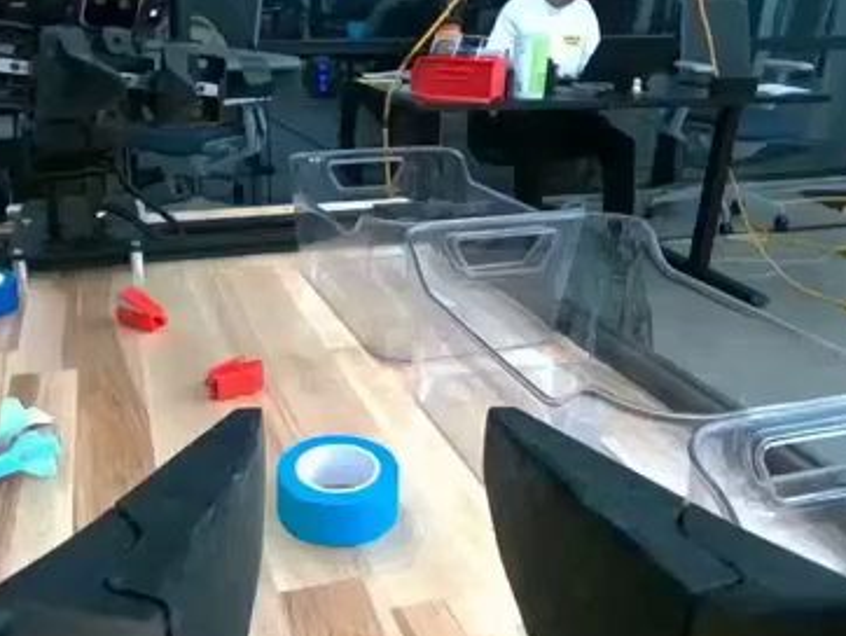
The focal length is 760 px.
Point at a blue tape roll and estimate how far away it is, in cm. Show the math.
Location: (337, 468)
Edge pixels: (279, 491), (398, 491)
Apparent size = 398 - 279 = 119 px
True size ≈ 5.7 cm
Depth = focal length * true size / apparent size = 760 * 5.7 / 119 = 36.4 cm
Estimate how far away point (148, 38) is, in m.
0.58
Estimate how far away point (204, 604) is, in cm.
7.1
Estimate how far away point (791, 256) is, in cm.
368.3
